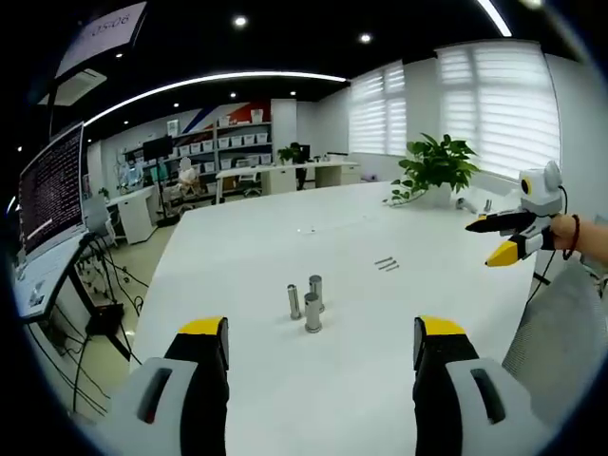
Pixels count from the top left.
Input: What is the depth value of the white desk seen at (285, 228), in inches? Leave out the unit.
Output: 25.8
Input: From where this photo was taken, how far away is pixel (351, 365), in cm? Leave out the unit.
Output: 21.6
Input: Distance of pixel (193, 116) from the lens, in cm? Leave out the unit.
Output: 411.9
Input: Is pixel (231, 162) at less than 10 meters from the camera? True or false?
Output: True
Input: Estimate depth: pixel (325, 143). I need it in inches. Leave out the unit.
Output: 210.0
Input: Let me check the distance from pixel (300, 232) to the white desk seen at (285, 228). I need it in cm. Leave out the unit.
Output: 6.6
